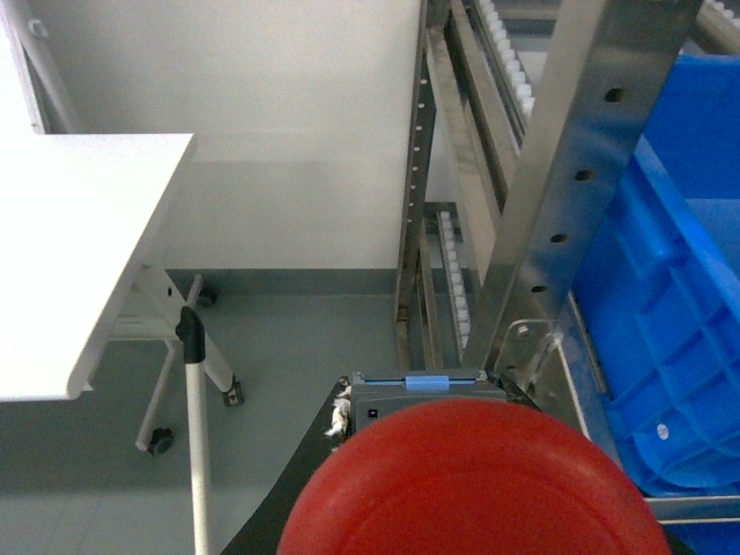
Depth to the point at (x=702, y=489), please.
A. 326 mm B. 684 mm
A

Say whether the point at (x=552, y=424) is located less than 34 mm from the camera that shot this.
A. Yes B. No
B

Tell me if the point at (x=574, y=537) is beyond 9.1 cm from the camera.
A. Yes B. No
B

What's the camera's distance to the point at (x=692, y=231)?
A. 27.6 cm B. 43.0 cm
A

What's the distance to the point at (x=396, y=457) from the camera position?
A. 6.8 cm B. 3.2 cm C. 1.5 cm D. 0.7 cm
A

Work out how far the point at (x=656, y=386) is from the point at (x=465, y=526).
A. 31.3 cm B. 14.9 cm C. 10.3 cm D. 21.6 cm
A

